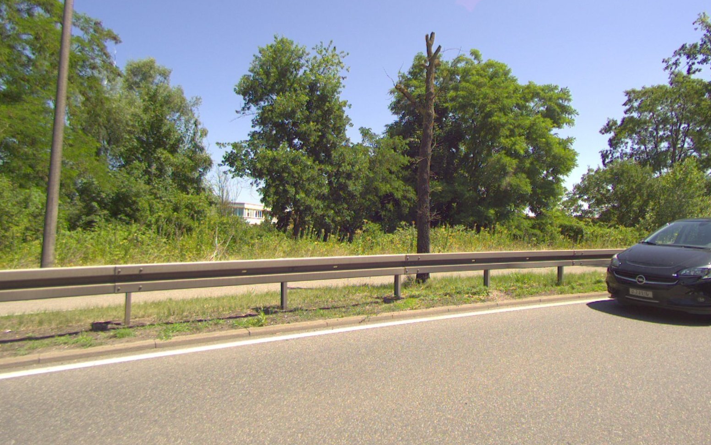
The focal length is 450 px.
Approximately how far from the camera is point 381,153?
23588 mm

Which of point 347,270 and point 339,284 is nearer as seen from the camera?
point 347,270

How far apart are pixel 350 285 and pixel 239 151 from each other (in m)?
12.6

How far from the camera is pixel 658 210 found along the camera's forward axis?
81.1 ft

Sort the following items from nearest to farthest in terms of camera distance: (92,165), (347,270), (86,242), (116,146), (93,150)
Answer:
(347,270) → (86,242) → (92,165) → (116,146) → (93,150)

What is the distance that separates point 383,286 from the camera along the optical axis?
7.95 metres

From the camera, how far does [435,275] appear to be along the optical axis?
30.4ft

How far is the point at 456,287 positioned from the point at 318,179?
1389 centimetres

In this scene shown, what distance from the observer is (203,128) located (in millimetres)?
27318

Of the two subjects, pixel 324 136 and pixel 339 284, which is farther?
pixel 324 136

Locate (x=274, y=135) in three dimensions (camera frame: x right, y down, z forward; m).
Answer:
(-3.80, -3.89, 20.82)

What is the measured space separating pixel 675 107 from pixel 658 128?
3.66 metres

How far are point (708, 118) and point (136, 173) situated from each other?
23093 mm

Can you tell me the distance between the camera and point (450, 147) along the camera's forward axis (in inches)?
1112

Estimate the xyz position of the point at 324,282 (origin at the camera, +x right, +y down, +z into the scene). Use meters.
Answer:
(-0.63, 1.17, 9.25)

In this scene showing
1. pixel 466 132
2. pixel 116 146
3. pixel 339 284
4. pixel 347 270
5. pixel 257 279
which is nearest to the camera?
pixel 257 279

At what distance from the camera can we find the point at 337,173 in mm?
21153

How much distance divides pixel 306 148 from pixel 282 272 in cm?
1914

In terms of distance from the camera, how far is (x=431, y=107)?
8603mm

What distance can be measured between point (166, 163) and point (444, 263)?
19.3 m

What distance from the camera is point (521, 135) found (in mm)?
23374

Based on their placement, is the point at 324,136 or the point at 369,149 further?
the point at 369,149

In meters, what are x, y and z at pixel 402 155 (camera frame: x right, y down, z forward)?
(2.59, -3.51, 24.69)
